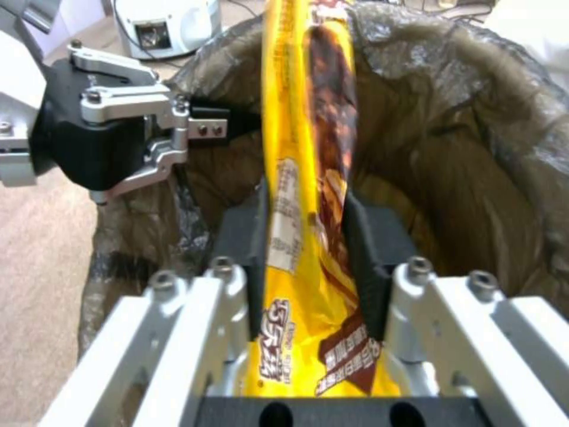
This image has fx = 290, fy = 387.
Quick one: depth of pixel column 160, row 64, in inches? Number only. 55.6
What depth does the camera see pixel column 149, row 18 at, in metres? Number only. 1.343
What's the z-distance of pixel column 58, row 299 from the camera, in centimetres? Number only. 64.9
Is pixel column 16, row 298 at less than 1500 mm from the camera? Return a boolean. true
